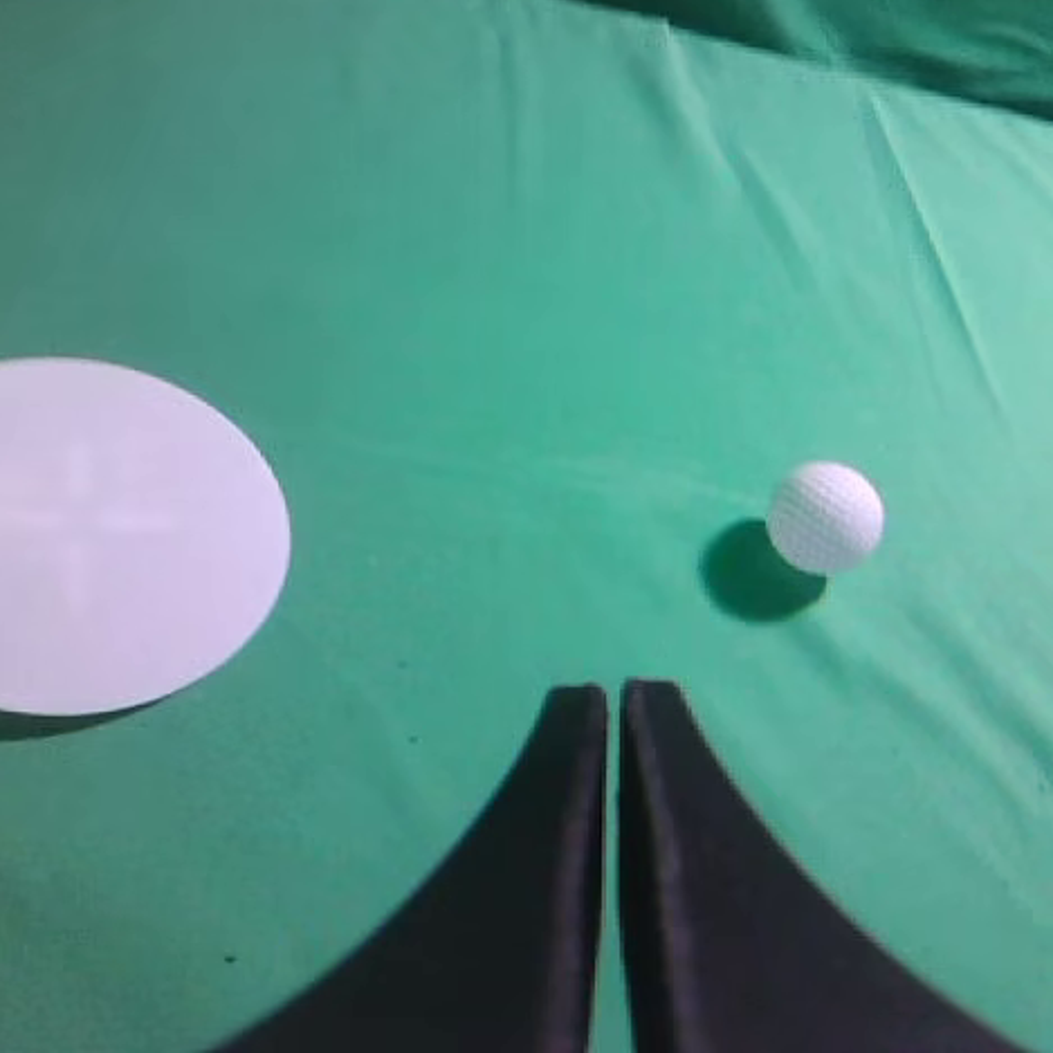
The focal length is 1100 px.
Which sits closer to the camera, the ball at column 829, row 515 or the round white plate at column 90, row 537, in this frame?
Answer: The round white plate, I think.
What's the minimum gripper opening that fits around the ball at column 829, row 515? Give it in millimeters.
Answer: Just about 39 millimeters.
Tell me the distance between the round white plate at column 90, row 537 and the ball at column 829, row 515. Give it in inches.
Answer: They're about 9.1 inches apart.
